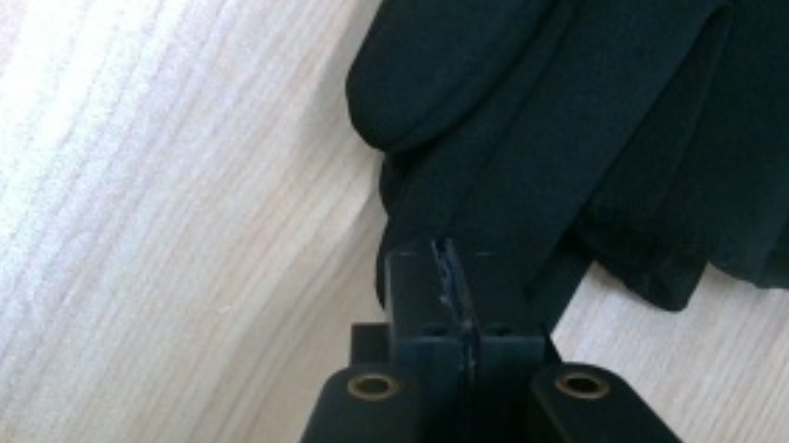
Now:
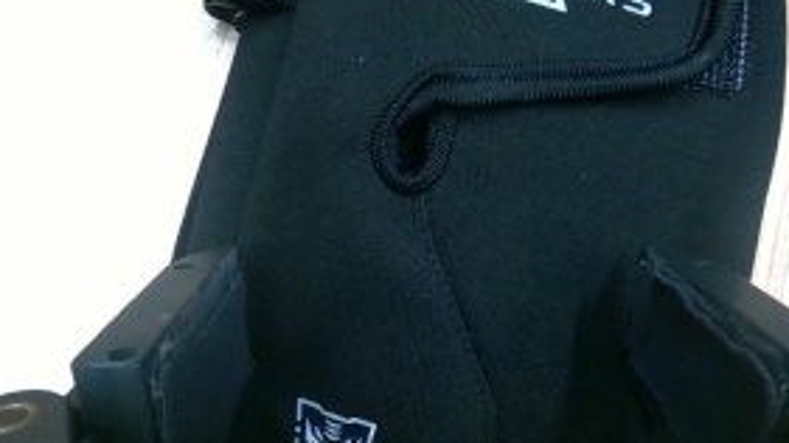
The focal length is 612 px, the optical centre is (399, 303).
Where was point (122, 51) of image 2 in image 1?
out of view
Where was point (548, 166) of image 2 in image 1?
out of view
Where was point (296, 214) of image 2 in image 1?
out of view
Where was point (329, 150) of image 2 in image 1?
out of view
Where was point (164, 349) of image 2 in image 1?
on the gripper
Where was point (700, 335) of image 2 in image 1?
on the gripper
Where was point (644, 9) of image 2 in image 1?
out of view
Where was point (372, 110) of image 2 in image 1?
out of view
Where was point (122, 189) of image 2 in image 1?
out of view
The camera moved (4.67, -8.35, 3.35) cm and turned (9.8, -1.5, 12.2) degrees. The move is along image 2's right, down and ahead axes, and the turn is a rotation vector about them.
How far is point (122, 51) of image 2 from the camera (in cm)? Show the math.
Match in image 1: out of view, so can't triangulate
Depth ≈ 11.7 cm
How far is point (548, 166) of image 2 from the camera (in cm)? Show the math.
Match in image 1: out of view, so can't triangulate
Depth ≈ 9.4 cm
